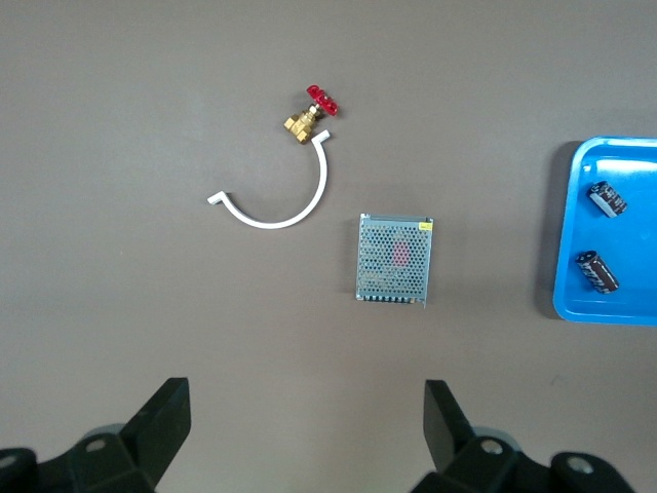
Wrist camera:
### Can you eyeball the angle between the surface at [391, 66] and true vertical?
90°

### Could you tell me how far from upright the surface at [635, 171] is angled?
90°

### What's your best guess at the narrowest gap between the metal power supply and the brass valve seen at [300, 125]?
12.9 cm

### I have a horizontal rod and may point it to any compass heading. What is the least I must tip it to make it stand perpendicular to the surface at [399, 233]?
87°

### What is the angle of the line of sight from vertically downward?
9°

